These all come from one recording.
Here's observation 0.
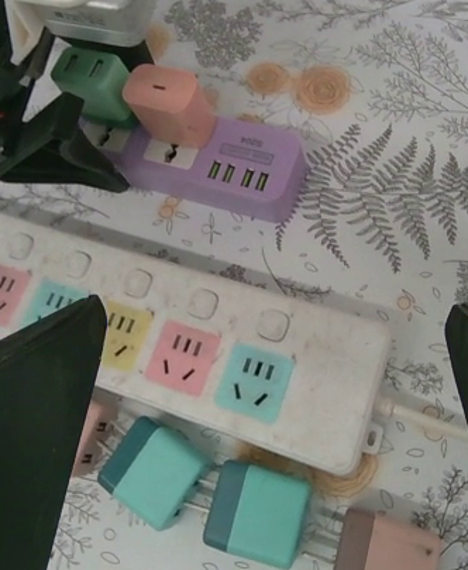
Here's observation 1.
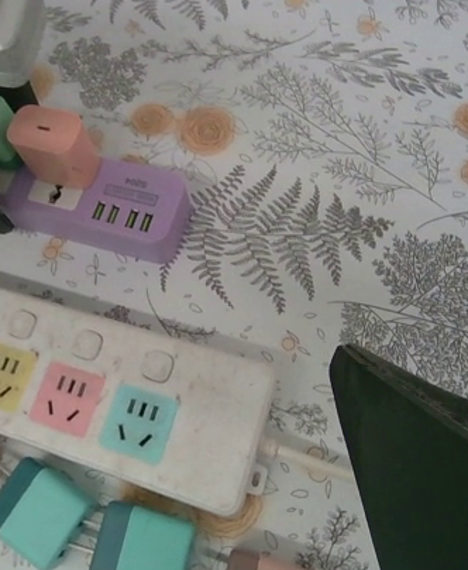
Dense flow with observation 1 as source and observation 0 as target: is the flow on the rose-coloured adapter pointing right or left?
right
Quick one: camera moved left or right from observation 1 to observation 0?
left
